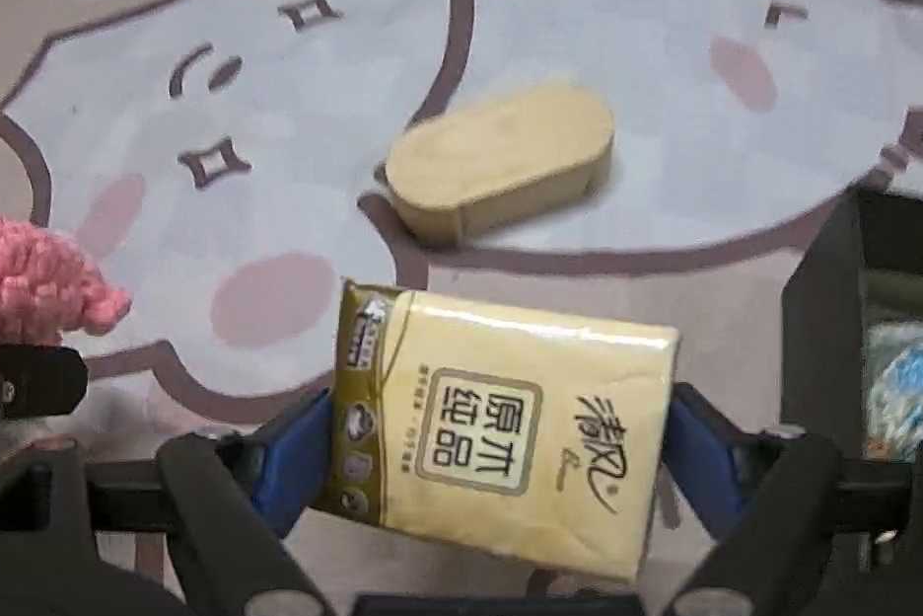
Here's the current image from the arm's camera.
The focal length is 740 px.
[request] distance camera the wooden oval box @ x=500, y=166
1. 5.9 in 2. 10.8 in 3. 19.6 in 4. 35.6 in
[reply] 2
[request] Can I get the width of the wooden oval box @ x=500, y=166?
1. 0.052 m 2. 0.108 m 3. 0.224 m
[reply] 1
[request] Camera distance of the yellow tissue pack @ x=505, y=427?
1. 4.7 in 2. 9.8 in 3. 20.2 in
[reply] 1
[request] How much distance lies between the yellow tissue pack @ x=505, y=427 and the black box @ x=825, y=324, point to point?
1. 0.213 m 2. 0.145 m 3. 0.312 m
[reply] 2
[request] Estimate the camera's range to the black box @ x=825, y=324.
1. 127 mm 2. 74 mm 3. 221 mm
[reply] 3
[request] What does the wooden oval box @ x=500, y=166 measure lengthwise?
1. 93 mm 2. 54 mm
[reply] 1
